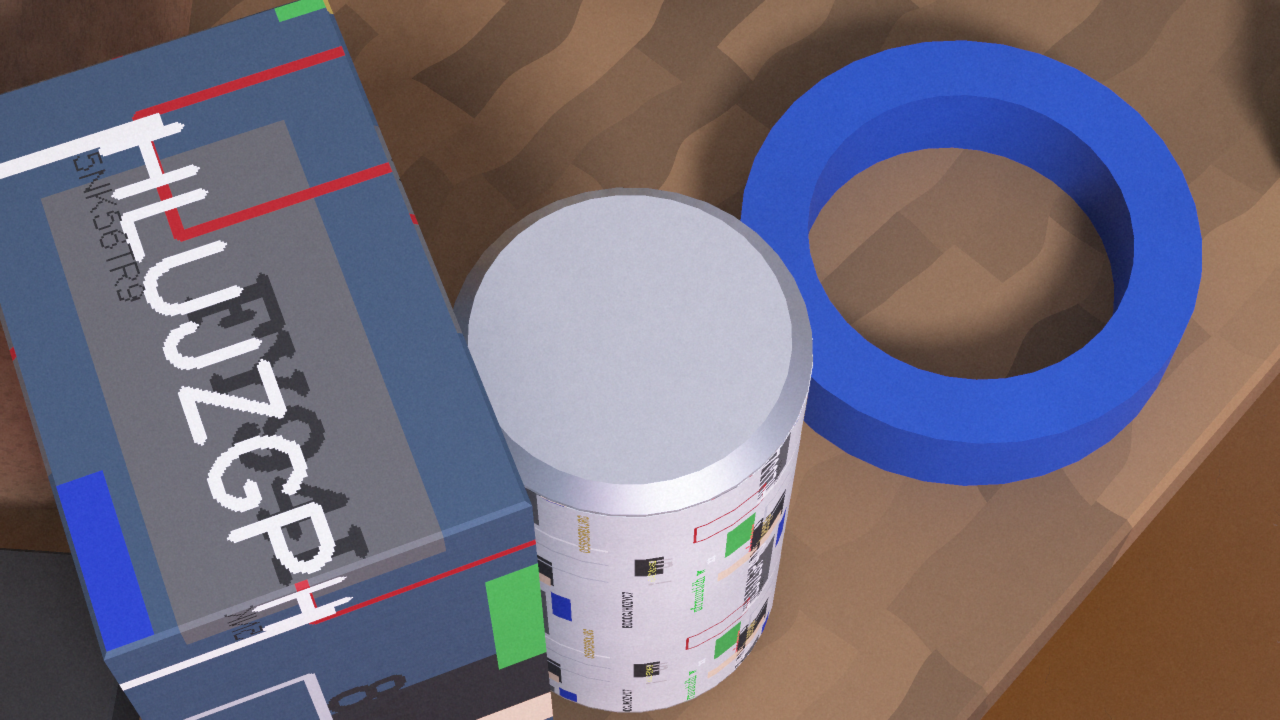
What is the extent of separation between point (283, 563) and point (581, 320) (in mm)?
96

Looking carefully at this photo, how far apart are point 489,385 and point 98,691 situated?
0.133 meters

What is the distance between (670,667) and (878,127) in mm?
151

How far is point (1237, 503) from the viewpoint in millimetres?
1258

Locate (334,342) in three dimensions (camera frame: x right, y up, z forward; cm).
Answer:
(-4.6, 0.3, 34.0)

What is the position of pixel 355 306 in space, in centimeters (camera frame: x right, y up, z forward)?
(-4.3, 0.8, 34.3)

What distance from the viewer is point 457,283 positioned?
0.544m

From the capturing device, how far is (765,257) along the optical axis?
0.409m

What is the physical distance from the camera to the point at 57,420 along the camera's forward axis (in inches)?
13.15

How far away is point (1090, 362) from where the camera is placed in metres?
0.509

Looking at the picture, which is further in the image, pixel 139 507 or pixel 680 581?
pixel 680 581

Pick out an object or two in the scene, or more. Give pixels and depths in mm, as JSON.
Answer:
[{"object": "can", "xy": [645, 431], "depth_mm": 393}]

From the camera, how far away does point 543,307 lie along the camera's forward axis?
0.404 meters

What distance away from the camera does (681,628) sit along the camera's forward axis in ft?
1.471

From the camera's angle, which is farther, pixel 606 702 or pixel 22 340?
pixel 606 702

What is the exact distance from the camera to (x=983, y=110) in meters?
0.545

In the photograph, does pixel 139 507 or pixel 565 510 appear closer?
pixel 139 507

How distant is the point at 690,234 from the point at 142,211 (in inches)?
4.17
